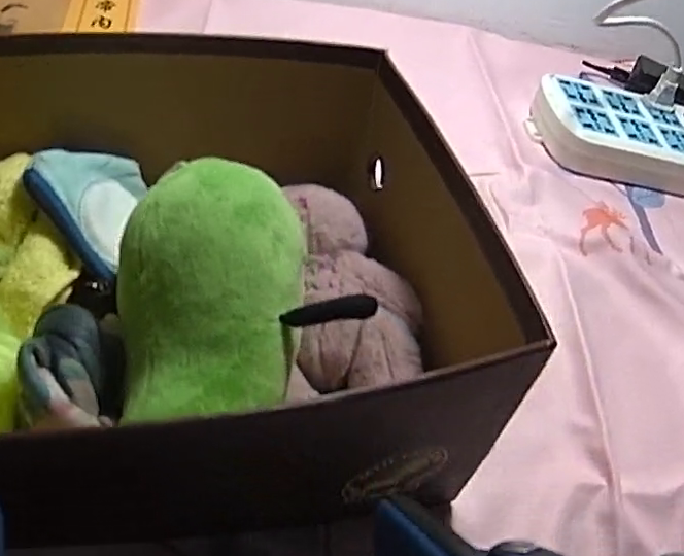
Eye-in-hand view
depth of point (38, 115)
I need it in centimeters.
35.9 centimeters, roughly.
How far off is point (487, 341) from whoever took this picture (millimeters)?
Depth: 306 millimeters.
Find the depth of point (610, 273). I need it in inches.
Looks like 18.9 inches.
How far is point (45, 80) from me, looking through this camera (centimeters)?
Somewhere near 34.7 centimeters.
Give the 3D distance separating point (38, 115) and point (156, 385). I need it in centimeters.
Close to 17.6 centimeters.
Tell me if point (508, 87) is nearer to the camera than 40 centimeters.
no
